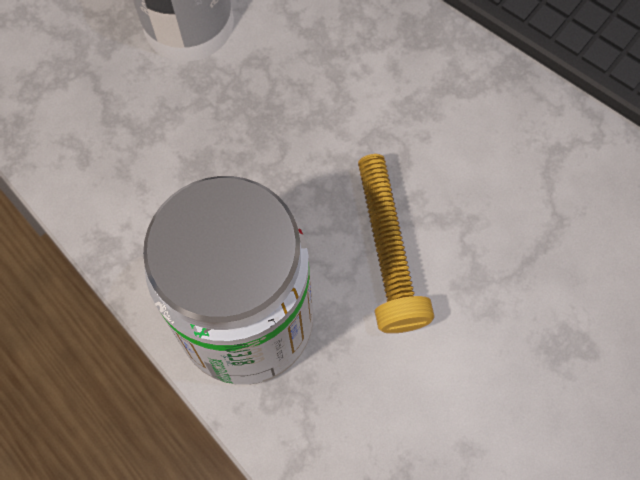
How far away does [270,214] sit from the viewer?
1.282ft

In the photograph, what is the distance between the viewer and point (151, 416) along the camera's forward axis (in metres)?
1.348

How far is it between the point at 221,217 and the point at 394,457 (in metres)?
0.164

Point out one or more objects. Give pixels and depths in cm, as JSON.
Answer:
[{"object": "bolt", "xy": [391, 254], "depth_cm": 48.4}]

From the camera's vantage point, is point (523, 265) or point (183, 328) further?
point (523, 265)

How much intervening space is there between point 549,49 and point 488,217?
0.362 feet

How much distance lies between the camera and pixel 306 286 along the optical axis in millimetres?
410

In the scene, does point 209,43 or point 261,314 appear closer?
point 261,314

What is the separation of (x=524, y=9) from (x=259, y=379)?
0.271 meters

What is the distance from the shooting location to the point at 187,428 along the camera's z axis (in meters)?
1.341

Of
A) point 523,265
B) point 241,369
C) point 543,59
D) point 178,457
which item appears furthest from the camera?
point 178,457

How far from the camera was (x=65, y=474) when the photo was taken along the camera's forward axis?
51.97 inches

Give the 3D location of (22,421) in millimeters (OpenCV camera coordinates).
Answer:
(-443, 270, 1349)

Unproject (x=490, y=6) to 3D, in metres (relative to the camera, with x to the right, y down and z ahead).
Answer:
(0.103, -0.141, 0.548)

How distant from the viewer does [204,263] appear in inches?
15.09

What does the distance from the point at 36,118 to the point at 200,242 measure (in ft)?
0.682

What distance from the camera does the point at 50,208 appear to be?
20.46 inches

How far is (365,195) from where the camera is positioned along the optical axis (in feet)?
1.647
